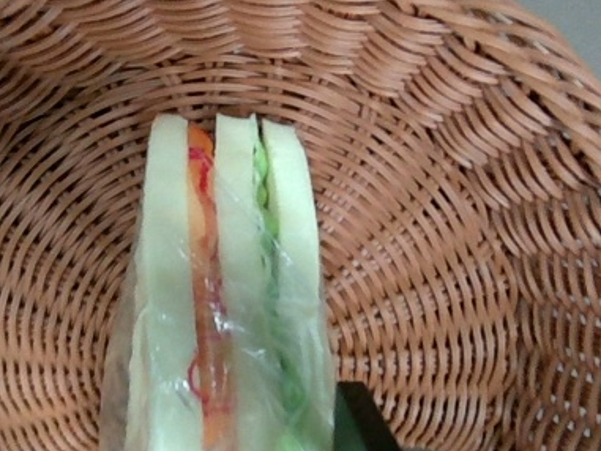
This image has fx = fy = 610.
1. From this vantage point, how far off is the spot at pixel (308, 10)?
Estimated at 175 millimetres.
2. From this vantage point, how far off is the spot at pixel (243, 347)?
Estimated at 154 millimetres.
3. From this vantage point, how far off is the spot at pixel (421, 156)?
Estimated at 218 millimetres.
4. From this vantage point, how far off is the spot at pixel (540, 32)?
Estimated at 168 millimetres.
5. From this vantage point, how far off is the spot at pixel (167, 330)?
Estimated at 150 millimetres.
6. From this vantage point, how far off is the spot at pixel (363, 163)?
Estimated at 215 millimetres.
